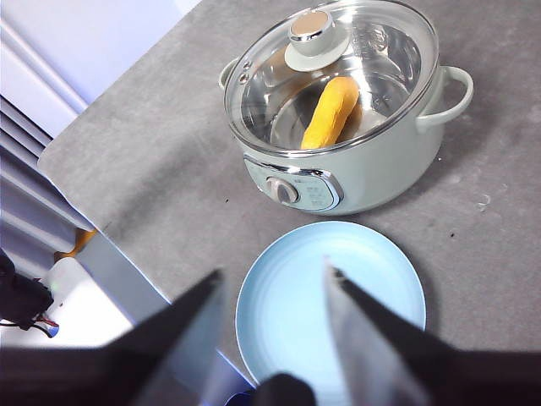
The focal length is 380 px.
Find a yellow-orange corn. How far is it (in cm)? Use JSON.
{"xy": [331, 112], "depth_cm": 45.7}
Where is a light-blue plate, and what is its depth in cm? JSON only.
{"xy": [292, 296], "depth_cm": 43.7}
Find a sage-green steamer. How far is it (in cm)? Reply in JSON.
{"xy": [372, 169], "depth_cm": 38.4}
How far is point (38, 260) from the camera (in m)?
1.632
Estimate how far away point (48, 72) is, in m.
1.318
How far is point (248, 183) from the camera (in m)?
0.561
